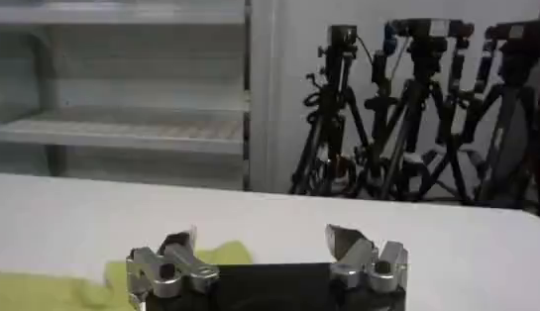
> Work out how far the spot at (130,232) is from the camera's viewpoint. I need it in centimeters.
40.1 centimeters
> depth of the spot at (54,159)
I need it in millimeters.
1416 millimeters
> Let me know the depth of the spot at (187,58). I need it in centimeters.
126.2 centimeters
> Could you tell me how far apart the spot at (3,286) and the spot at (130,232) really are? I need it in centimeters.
13.4 centimeters
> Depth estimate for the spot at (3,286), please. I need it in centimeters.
30.2 centimeters
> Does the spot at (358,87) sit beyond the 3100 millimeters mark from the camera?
no
